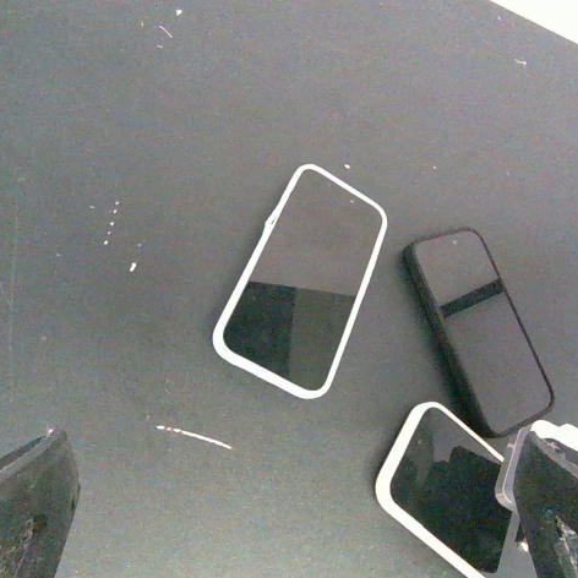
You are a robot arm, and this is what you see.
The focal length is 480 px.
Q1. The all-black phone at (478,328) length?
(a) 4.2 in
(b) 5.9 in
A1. b

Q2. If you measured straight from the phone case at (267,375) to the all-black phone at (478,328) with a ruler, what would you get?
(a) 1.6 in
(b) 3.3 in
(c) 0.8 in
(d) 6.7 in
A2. d

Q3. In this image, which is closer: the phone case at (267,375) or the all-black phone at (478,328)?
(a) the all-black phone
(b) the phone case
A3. b

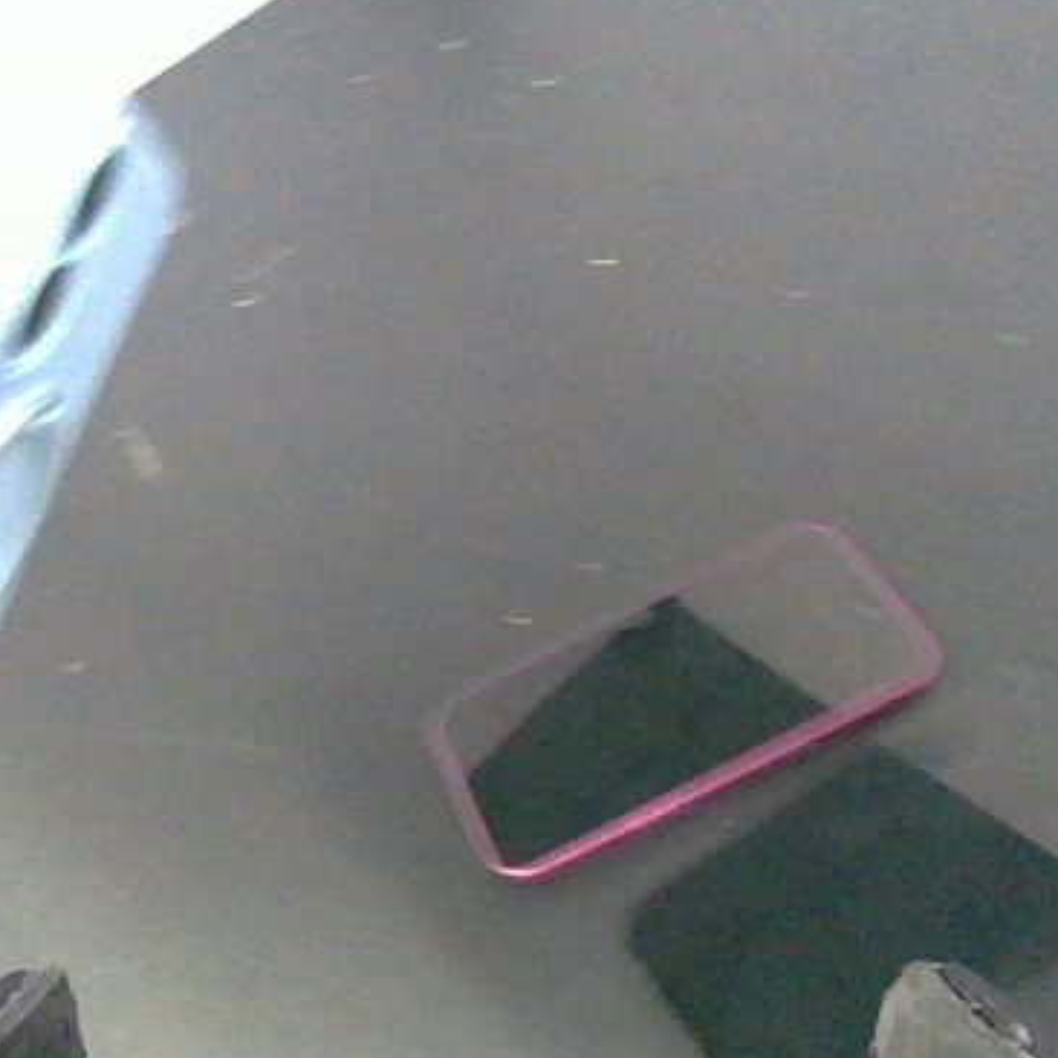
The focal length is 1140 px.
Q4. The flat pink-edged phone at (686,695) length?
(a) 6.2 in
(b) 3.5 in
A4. a

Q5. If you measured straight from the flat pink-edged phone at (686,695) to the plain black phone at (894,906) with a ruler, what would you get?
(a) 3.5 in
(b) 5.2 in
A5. a

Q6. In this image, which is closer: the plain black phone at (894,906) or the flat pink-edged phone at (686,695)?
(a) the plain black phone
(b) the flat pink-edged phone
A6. a

